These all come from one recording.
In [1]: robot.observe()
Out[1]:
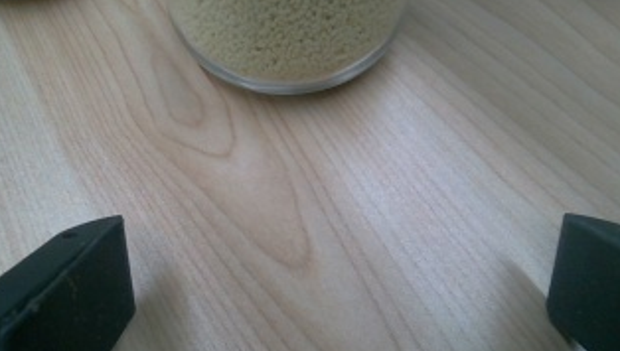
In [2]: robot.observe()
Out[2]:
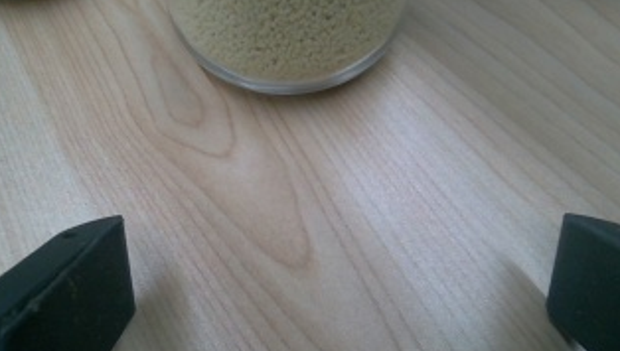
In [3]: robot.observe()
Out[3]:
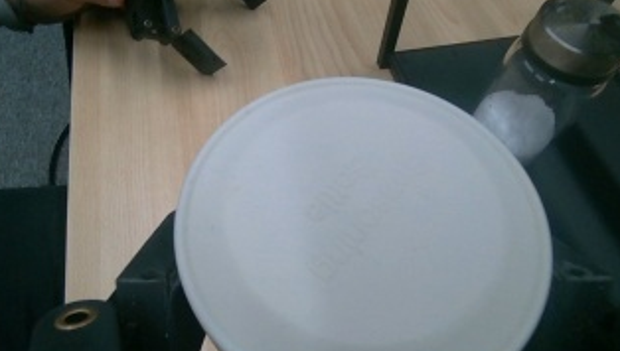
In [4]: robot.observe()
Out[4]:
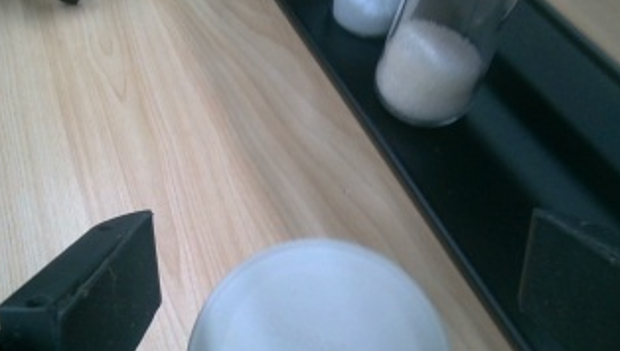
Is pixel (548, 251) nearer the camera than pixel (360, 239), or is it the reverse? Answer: pixel (548, 251)
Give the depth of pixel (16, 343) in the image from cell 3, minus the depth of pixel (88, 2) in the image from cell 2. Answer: 152 millimetres
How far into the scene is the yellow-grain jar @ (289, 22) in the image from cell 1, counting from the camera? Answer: ~84 millimetres
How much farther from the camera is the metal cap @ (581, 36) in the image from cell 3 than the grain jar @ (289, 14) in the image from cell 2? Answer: 149 millimetres
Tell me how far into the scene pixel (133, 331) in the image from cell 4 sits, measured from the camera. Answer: ~80 millimetres
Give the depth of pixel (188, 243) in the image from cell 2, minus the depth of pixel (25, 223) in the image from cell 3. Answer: -228 millimetres
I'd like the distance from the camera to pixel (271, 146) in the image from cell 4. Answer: ~276 millimetres
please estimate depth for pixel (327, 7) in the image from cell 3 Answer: ~408 millimetres
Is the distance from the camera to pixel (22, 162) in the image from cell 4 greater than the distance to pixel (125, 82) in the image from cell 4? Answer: no
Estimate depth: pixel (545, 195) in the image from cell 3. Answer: ~300 millimetres
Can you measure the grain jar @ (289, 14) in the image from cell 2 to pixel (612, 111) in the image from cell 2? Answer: ~85 millimetres
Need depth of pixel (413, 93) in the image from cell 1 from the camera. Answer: ~110 millimetres
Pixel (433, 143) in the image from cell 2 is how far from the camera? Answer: ~102 millimetres
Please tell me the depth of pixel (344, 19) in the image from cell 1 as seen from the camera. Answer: ~87 millimetres
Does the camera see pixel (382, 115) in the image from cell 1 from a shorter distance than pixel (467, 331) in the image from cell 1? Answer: no
